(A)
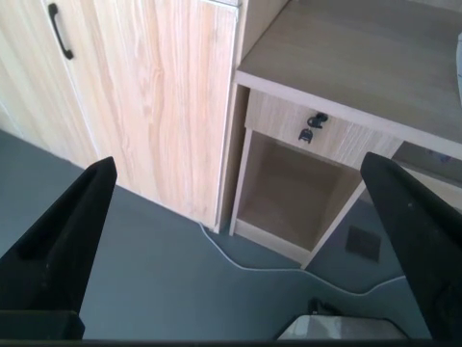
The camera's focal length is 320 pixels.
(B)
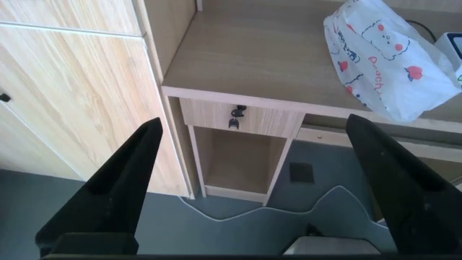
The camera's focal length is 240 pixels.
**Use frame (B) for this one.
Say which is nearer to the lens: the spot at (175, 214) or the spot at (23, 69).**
the spot at (23, 69)

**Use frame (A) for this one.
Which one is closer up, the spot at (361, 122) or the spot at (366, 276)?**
the spot at (361, 122)

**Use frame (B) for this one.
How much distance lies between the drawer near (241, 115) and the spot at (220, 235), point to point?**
about 0.705m

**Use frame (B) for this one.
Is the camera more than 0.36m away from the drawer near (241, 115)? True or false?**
true

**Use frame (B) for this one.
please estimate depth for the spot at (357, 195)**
about 1.198m

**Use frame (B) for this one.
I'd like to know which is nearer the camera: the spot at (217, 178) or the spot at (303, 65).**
the spot at (303, 65)

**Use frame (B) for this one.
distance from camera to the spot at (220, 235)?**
about 1.053m

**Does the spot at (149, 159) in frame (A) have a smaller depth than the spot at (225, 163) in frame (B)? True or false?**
true

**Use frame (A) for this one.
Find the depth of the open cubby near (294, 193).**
about 1.204m

